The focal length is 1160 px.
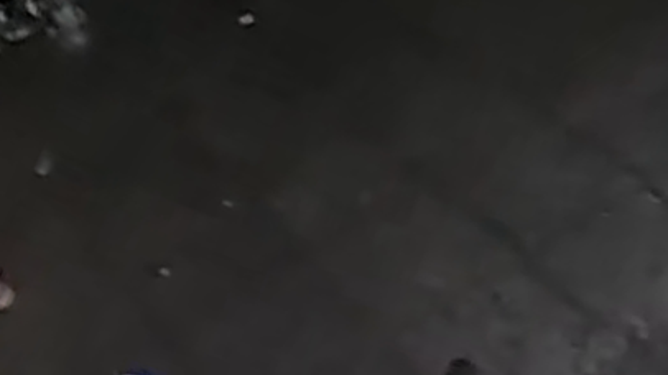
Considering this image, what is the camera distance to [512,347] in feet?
6.26

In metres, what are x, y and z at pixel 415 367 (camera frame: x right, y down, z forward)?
(0.125, 0.276, 1.760)

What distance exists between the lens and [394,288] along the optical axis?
6.334 ft

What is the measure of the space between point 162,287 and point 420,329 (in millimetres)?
457

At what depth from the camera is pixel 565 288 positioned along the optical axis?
73.32 inches

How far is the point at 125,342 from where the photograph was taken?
1.96 meters

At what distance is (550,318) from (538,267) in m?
0.09

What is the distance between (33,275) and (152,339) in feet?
0.83

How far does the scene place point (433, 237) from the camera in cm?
190.6

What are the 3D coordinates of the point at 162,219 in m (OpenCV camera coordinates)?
(-0.330, 0.064, 2.316)

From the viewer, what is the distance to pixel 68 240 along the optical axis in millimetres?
2375

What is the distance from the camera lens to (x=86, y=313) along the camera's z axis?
1.98 metres

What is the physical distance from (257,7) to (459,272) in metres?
1.05

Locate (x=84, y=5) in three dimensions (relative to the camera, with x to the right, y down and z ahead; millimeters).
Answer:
(-576, -423, 2834)

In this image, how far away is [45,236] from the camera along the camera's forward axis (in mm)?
2387

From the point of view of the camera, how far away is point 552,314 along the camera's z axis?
184.3 centimetres
